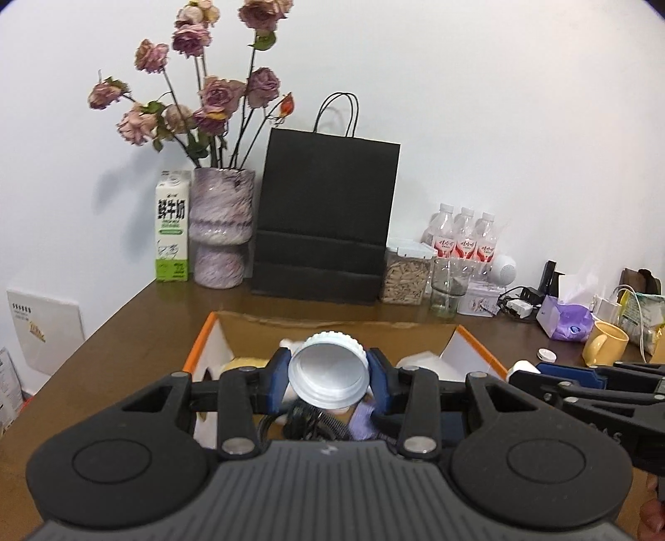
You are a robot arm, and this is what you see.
Quick check: how far is the point at x=343, y=166 from the point at x=388, y=157? In inches, please. Format: JSON

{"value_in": 3.5}

Tell which is farther away: the point at x=219, y=486 or the point at x=388, y=157. Format: JSON

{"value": "point at x=388, y=157"}

Tell me which of the point at x=154, y=302 and the point at x=427, y=115 sits nearer to the lens. Format: JSON

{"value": "point at x=154, y=302"}

Give an estimate of the distance between the point at x=427, y=115 and the point at x=219, y=486. In inches, please. Format: JSON

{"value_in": 30.0}

How far off is the point at x=309, y=299 from whoever took this picture? In inches, please. Format: JSON

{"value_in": 24.5}

So how far away from us is the point at x=343, y=166 in this picture? In inches, please. Format: JSON

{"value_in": 22.0}

Estimate how far from the lens the point at x=513, y=351 is. In inches, please. Format: JSON

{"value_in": 19.7}

Give me the direct distance from the point at x=309, y=299 to the point at x=513, y=351. In inches, please. Format: JSON

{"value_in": 16.4}

